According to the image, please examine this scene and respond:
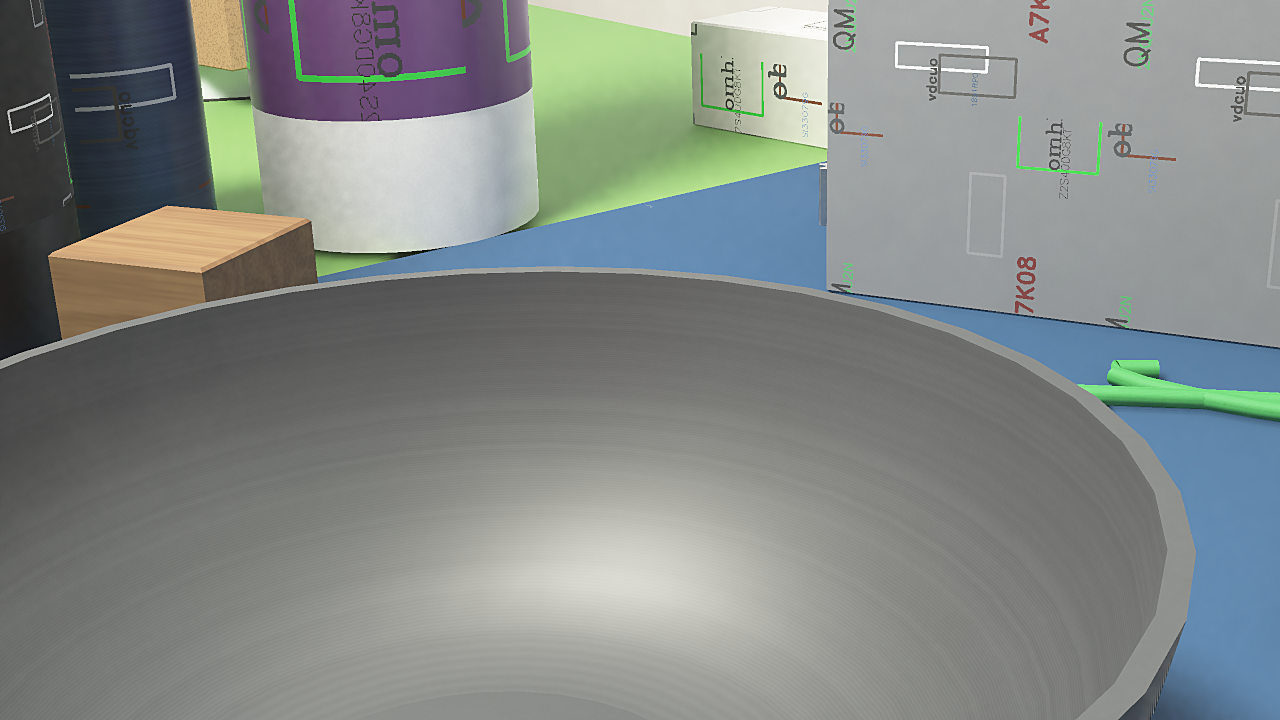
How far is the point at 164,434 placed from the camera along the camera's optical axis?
0.266m

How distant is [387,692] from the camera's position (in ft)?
0.837

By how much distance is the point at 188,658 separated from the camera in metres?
0.252

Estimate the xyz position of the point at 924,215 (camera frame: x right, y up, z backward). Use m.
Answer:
(0.073, 0.037, -0.423)

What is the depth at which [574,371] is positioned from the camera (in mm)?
284

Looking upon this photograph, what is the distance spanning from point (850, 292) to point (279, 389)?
0.664 feet

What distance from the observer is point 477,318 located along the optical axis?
0.285 meters

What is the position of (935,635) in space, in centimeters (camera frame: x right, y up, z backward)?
(4.2, -3.9, -23.4)

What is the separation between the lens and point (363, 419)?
0.923 feet

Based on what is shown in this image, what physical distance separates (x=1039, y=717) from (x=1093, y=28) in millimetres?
229

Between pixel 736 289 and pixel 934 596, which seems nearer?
pixel 934 596

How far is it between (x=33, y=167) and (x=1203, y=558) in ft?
0.889

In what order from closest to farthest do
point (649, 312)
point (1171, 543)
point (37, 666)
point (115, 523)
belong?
point (1171, 543)
point (37, 666)
point (115, 523)
point (649, 312)

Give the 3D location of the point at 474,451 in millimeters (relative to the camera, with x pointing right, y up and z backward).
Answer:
(-28, -16, -283)

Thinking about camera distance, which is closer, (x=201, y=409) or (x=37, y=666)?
(x=37, y=666)

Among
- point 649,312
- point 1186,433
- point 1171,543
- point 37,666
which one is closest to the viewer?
point 1171,543

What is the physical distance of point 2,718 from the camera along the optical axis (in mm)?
226

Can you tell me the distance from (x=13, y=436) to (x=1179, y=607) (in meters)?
0.170

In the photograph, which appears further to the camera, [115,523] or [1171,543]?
[115,523]

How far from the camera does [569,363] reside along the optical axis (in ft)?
0.933

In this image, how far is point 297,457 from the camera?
276mm

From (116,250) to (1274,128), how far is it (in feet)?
0.858
